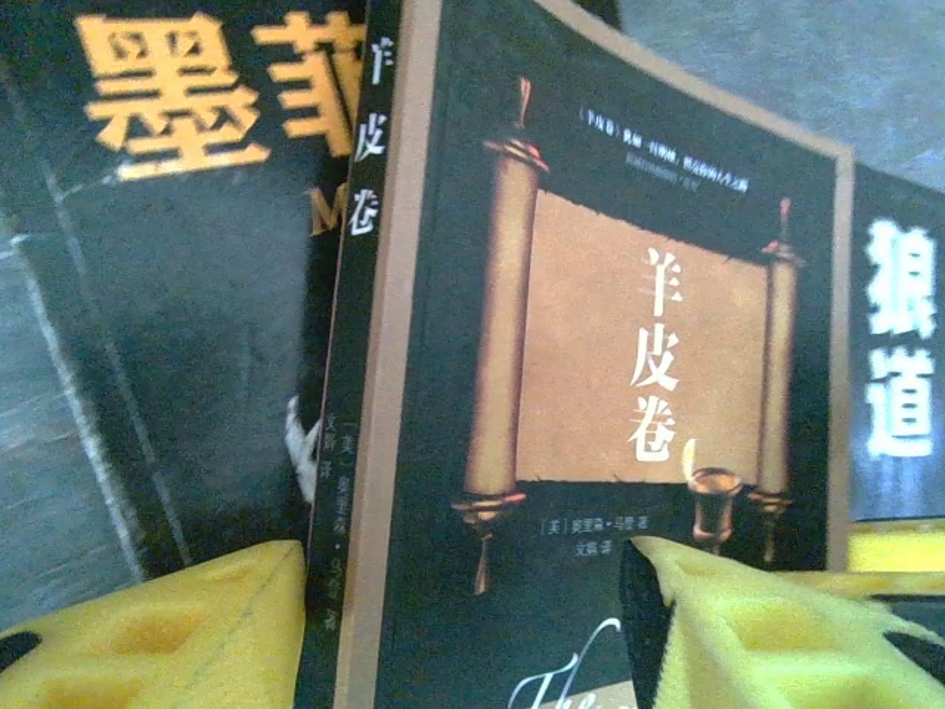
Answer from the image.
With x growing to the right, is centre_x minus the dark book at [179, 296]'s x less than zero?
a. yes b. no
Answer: b.
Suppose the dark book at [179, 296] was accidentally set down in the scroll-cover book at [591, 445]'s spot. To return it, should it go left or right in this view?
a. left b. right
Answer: a.
